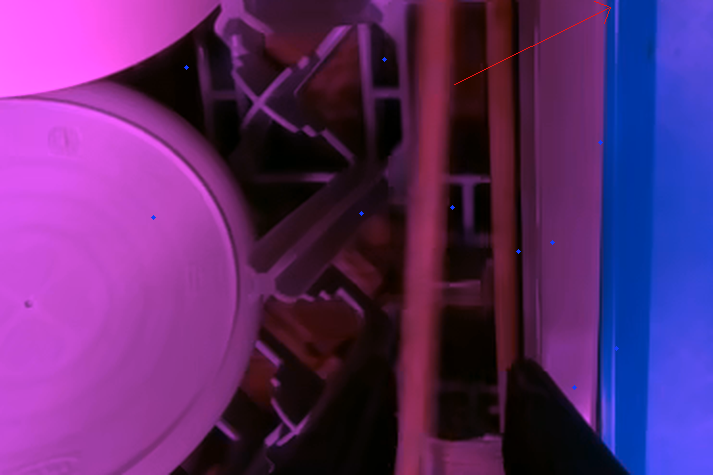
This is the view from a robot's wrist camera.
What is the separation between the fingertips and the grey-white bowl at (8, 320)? The gap is 8.9 cm.
